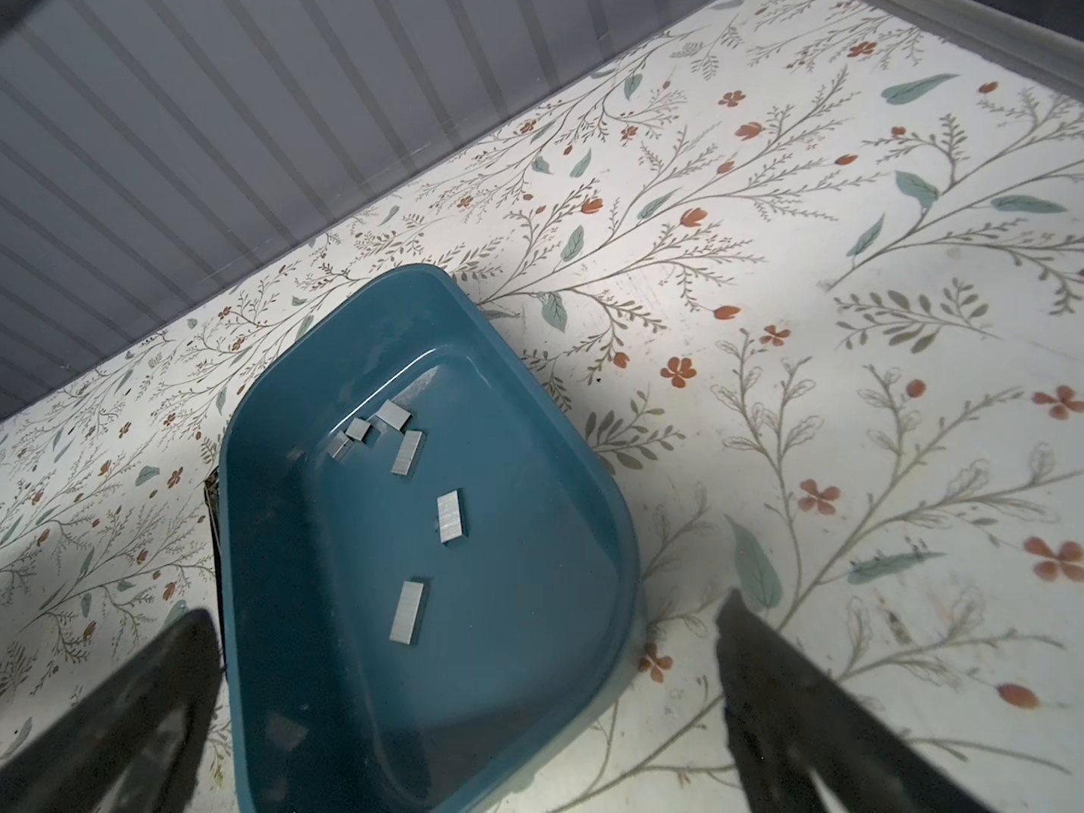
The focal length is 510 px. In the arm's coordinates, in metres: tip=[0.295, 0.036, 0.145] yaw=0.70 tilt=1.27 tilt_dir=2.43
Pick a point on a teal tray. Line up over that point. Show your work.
Teal tray: at (517, 661)
Spot straight below the gripper: (637, 747)
Error right in the image ≈ -0.042 m
Error up in the image ≈ 0.030 m
Image right, in the arm's axes = (cos(yaw), sin(yaw)) = (cos(0.70), sin(0.70)) = (0.765, 0.644)
Image up, in the arm's axes = (-sin(yaw), cos(yaw)) = (-0.644, 0.765)
Move = error right × image right + error up × image up = -0.042 × (0.765, 0.644) + 0.030 × (-0.644, 0.765) = (-0.051, -0.004) m
New position = tip + move = (0.295, 0.036) + (-0.051, -0.004) = (0.244, 0.032) m
Distance to move = √((-0.051)² + (-0.004)²) = 0.051 m
Lined up before the move (within 0.02 m)? 0.051 ≥ 0.02, so no
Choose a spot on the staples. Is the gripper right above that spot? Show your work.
Staples: at (452, 517)
Spot straight below the gripper: (637, 747)
Error right in the image ≈ -0.071 m
Error up in the image ≈ 0.095 m
Image right, in the arm's axes = (cos(yaw), sin(yaw)) = (cos(0.70), sin(0.70)) = (0.765, 0.644)
Image up, in the arm's axes = (-sin(yaw), cos(yaw)) = (-0.644, 0.765)
Move = error right × image right + error up × image up = -0.071 × (0.765, 0.644) + 0.095 × (-0.644, 0.765) = (-0.115, 0.027) m
New position = tip + move = (0.295, 0.036) + (-0.115, 0.027) = (0.180, 0.063) m
Distance to move = √((-0.115)² + 0.027²) = 0.118 m
Lined up (within 0.02 m)? 0.118 ≥ 0.02, so no
